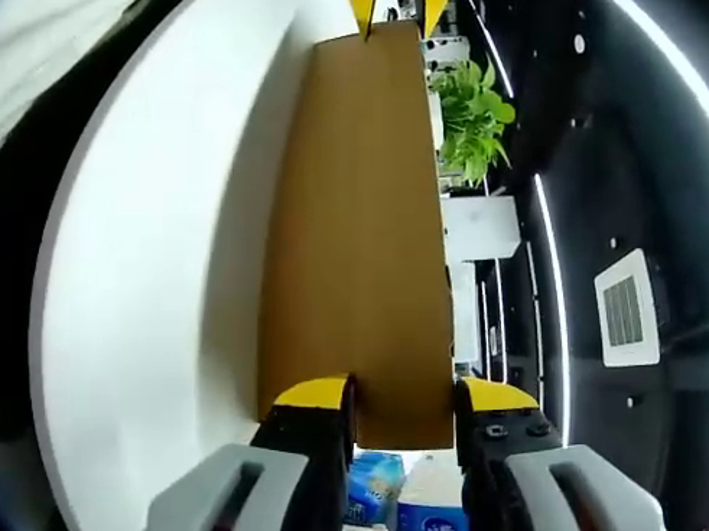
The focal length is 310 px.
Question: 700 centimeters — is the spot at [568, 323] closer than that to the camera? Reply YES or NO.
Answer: YES

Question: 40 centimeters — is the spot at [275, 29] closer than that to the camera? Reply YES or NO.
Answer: YES

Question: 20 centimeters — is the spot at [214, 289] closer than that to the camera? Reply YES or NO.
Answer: YES

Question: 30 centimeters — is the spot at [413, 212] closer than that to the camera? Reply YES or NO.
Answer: YES

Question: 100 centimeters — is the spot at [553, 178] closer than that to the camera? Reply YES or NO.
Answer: NO

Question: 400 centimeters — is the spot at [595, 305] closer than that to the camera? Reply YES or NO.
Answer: YES

